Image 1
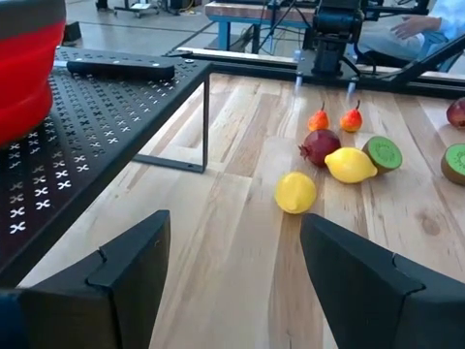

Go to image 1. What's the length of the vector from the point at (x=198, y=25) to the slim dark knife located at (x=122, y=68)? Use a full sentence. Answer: Measured point to point, the point at (x=198, y=25) and the slim dark knife located at (x=122, y=68) are 462.1 centimeters apart.
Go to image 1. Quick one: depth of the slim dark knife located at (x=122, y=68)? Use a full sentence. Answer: Judging by eye, the slim dark knife located at (x=122, y=68) is 28.3 centimeters from the camera.
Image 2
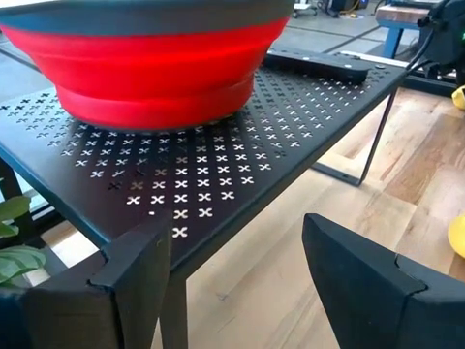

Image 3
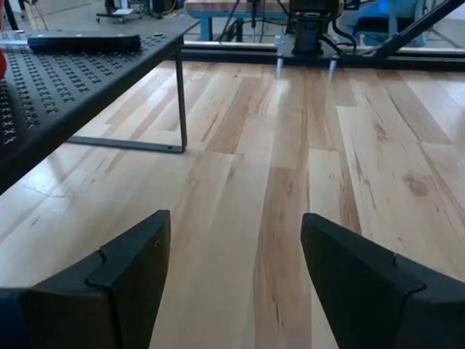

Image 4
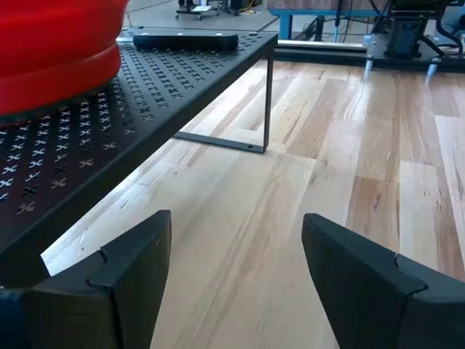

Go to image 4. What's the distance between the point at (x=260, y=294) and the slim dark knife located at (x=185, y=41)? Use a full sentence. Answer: Between the point at (x=260, y=294) and the slim dark knife located at (x=185, y=41), the distance is 23.8 centimeters.
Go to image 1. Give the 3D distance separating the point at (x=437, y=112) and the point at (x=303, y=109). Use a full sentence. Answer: A string stretched from the point at (x=437, y=112) to the point at (x=303, y=109) would measure 24.5 centimeters.
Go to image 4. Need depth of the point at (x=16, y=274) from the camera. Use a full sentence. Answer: The point at (x=16, y=274) lies at roughly 10.5 centimeters from the camera.
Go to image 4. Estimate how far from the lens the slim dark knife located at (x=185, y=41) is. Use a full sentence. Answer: The z-distance from the camera to the slim dark knife located at (x=185, y=41) is 30.0 centimeters.
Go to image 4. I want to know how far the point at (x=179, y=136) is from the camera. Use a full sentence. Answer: The z-distance from the camera to the point at (x=179, y=136) is 44.0 centimeters.
